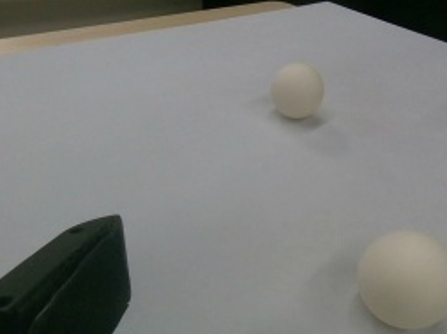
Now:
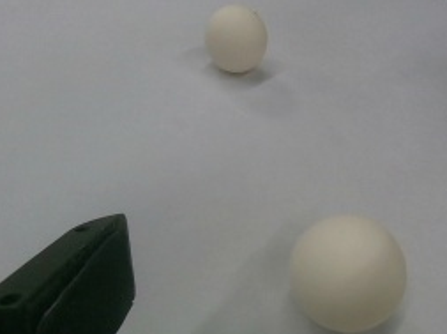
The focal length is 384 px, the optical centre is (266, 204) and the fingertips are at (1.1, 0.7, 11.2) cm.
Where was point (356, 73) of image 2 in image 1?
[401, 120]
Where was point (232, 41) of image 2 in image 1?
[293, 92]
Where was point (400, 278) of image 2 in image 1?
out of view
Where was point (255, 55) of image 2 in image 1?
[313, 104]
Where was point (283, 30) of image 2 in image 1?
[333, 84]
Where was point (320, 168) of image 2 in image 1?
[374, 199]
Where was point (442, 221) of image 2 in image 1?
out of view
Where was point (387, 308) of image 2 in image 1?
[444, 307]
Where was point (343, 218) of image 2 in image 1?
[404, 232]
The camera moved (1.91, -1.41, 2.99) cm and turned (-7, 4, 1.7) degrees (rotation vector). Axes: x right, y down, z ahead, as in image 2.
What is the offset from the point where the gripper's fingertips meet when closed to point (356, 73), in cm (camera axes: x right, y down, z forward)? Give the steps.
In image 1: (401, 120)
Lens distortion: small, but the point shifts too little to triangulate reliably
Depth by eye ≈ 27.3 cm
Right of the camera = (x − centre x) × depth / focal length = (356 − 266) × 27.3 / 384 = 6.4 cm
Down from the camera = (y − centre y) × depth / focal length = (73 − 204) × 27.3 / 384 = -9.3 cm
From the fingertips = (right, down, depth) − fingertips = (6.4, -9.3, 27.3) − (1.1, 0.7, 11.2) = (5.3, -10.0, 16.1) cm
If I closed now, would that point be between the fingertips? no
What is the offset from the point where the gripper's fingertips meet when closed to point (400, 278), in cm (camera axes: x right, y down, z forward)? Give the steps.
In image 1: out of view, so can't triangulate
Depth by eye ≈ 12.4 cm
Right of the camera = (x − centre x) × depth / focal length = (400 − 266) × 12.4 / 384 = 4.3 cm
Down from the camera = (y − centre y) × depth / focal length = (278 − 204) × 12.4 / 384 = 2.4 cm
From the fingertips = (right, down, depth) − fingertips = (4.3, 2.4, 12.4) − (1.1, 0.7, 11.2) = (3.2, 1.7, 1.2) cm
If I closed now, would that point be between the fingertips? no
